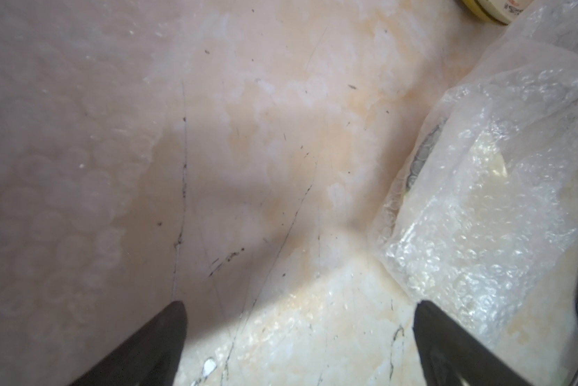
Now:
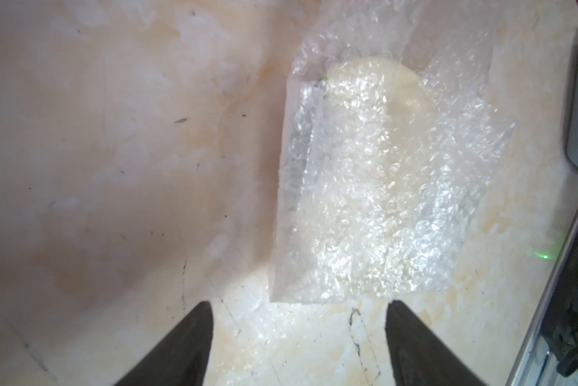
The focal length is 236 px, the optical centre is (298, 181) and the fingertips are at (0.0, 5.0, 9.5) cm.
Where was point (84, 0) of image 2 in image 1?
out of view
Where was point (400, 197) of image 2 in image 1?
[482, 237]
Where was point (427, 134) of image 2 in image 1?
[516, 198]
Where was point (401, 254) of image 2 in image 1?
[471, 286]
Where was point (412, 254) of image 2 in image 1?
[480, 291]
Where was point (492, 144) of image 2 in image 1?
[560, 236]
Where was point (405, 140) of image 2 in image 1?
[497, 195]
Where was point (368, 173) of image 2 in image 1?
[464, 203]
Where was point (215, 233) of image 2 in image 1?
[337, 180]
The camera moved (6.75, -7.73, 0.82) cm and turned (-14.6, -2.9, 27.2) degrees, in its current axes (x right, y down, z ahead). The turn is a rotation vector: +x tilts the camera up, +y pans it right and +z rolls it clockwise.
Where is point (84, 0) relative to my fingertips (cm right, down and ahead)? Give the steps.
Same point in image 1: out of view, so can't triangulate
Estimated depth ≈ 11.4 cm
Right of the camera ≈ -10.4 cm
Down from the camera ≈ -8.2 cm
Offset = (right, down, depth) - fingertips = (-10.4, -8.2, 11.4) - (0.0, 5.0, 9.5) = (-10.4, -13.2, 1.9) cm
Is that point where the fingertips would close? no
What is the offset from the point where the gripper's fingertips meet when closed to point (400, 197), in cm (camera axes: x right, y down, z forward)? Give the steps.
Same point in image 1: (482, 237)
Lens distortion: small
Without the rotation = (482, 237) rotated by (14.6, 2.9, -27.2) degrees = (497, 81)
Parallax in y = 81 - 197 = -116 px
Pixels from centre = 81 - 181 = -100 px
Depth = (focal length · move down - pixels from centre · move ahead) / parallax = (236 · (-7.73) - (-100) · 0.82) / (-116) = (-1824.28 - (-82)) / (-116) = -1742.28 / (-116) = 15.0 cm
Right of the camera = (x - centre x) · depth / focal length = (400 - 298) · 15.0 / 236 = 6.5 cm
Down from the camera = (y - centre y) · depth / focal length = (197 - 181) · 15.0 / 236 = 1.0 cm
Offset = (right, down, depth) - fingertips = (6.5, 1.0, 15.0) - (0.0, 5.0, 9.5) = (6.5, -4.0, 5.5) cm
Is that point where the fingertips would close? no
